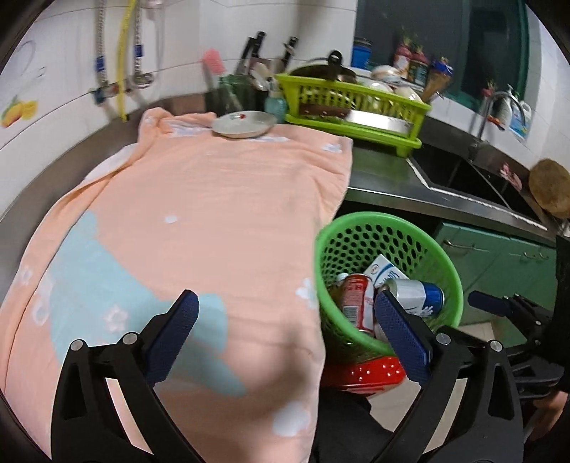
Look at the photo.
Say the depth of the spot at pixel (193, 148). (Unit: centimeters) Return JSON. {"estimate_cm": 47.2}
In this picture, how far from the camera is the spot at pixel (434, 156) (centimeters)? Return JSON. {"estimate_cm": 74.6}
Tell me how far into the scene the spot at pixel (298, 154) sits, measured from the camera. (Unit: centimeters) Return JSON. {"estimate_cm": 44.9}
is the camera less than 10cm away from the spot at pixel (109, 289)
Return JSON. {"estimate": false}
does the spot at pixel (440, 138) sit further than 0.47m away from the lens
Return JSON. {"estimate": true}
